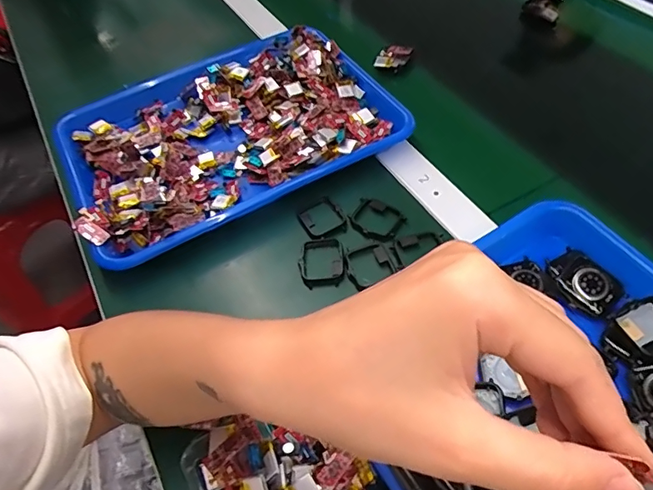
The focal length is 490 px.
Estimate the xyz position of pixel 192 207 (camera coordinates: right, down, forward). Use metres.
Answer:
(-0.128, -0.036, 0.474)

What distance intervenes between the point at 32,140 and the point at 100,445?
1.881 ft

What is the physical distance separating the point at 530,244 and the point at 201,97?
402 millimetres

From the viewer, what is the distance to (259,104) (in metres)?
0.547

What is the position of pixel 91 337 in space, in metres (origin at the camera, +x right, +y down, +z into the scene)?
(-0.148, 0.058, 0.312)

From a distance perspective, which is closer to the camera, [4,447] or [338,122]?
[4,447]

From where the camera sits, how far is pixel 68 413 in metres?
0.276

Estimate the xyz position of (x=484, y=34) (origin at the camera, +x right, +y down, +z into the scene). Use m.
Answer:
(0.397, -0.530, 1.235)

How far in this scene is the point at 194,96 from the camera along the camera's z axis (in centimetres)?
58.3

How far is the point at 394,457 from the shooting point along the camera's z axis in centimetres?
15.1

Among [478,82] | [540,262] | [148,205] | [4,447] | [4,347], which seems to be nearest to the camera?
[4,447]

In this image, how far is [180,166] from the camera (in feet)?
1.694

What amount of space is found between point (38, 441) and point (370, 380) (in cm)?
20.8

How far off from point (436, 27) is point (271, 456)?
1.142 metres

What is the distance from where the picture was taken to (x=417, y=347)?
14.4 cm

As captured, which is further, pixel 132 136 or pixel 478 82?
pixel 478 82

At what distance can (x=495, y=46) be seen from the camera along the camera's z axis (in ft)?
4.175

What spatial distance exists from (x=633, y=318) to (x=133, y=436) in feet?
2.696

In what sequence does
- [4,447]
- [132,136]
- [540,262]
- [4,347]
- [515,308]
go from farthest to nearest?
[132,136] → [540,262] → [4,347] → [4,447] → [515,308]

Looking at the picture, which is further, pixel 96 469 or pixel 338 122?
pixel 96 469

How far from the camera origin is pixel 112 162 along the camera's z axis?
524 mm

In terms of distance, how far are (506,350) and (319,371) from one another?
0.058 m

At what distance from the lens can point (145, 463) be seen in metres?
0.850
